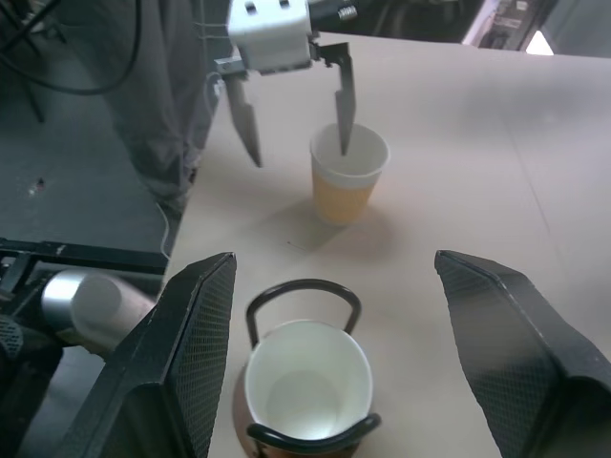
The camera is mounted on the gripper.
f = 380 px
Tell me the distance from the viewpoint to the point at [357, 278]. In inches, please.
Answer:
It's roughly 14.1 inches from the lens.
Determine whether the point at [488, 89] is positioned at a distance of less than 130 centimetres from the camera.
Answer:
yes
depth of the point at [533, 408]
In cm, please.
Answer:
The depth is 6.4 centimetres.
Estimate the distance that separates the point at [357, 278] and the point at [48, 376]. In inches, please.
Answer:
Best guess: 13.3 inches.
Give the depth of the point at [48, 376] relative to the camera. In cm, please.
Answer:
39.2 centimetres, roughly.
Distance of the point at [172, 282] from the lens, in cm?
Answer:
7.9 centimetres from the camera.
